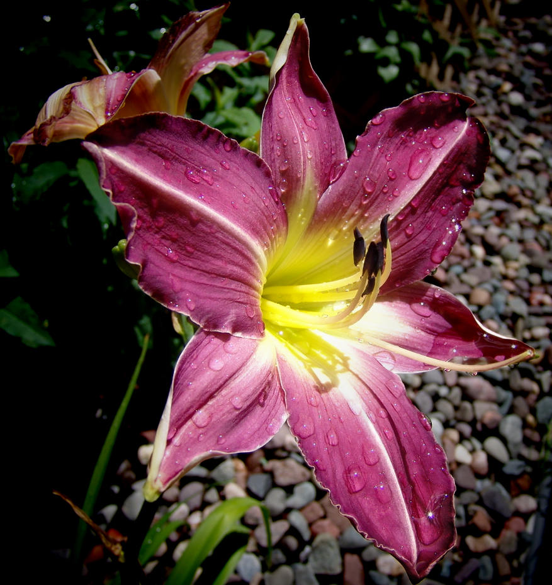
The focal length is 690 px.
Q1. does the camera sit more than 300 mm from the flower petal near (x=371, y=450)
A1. no

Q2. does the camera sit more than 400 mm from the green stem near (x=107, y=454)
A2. no

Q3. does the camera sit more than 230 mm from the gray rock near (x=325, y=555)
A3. yes

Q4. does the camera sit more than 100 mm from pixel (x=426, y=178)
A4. yes

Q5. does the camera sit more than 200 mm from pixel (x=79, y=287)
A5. yes

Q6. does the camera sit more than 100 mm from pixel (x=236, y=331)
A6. yes

